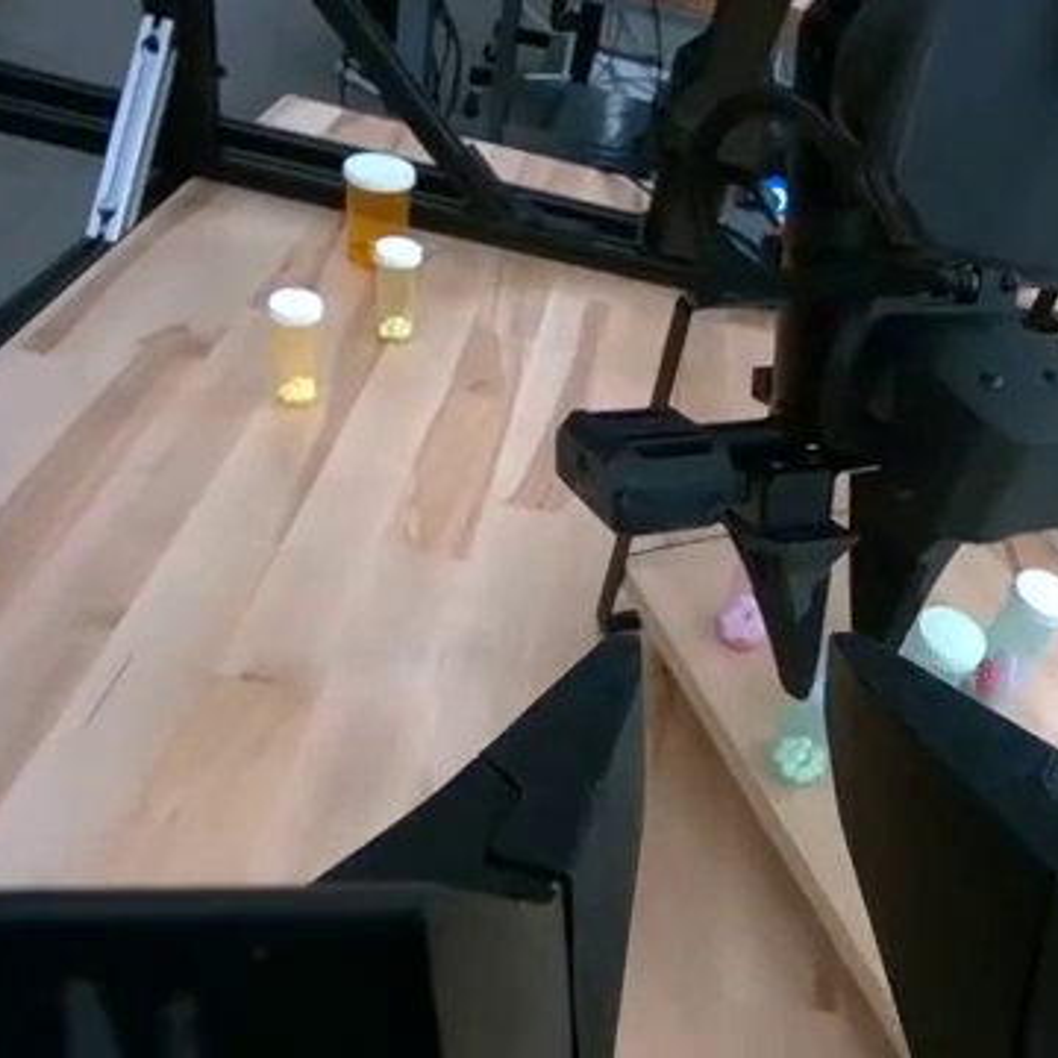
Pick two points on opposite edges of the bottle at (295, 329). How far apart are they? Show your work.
True size: about 6.3 cm
Edges: (295, 289), (295, 404)
Size in the image = 404 - 289 = 115 px
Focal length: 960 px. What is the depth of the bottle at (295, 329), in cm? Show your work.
Distance = focal length * true size / size in the image = 960 * 6.3 / 115 = 52.6 cm
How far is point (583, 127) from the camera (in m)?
2.417
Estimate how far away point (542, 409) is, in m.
0.573
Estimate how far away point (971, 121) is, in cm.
17.3
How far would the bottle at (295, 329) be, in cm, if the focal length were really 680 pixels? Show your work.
Distance = focal length * true size / size in the image = 680 * 6.3 / 115 = 37.3 cm
